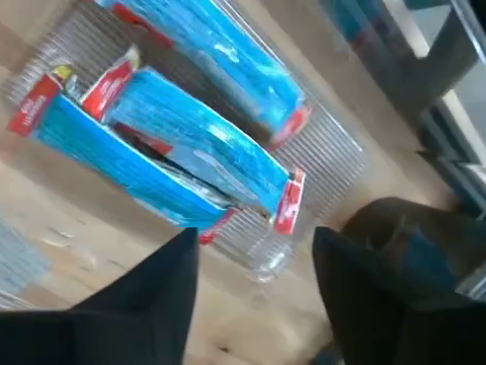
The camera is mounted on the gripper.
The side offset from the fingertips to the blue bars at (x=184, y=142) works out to 3.1 centimetres left.
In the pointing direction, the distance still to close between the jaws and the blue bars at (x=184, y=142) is 7.2 centimetres.
